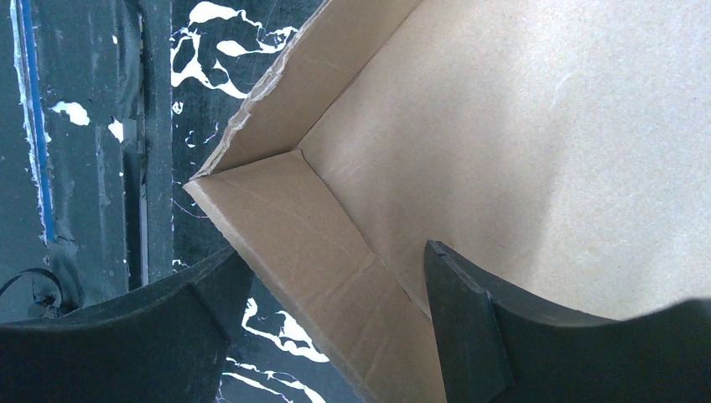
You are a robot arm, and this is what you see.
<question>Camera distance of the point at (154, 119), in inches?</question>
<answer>about 7.6 inches</answer>
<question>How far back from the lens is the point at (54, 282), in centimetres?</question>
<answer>about 22.7 centimetres</answer>
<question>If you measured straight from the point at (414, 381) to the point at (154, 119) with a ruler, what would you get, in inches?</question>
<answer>about 7.1 inches</answer>
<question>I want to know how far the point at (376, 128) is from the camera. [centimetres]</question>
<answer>about 15.2 centimetres</answer>
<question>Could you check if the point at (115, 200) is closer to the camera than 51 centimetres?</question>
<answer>yes</answer>
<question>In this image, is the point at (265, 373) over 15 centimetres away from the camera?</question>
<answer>yes</answer>
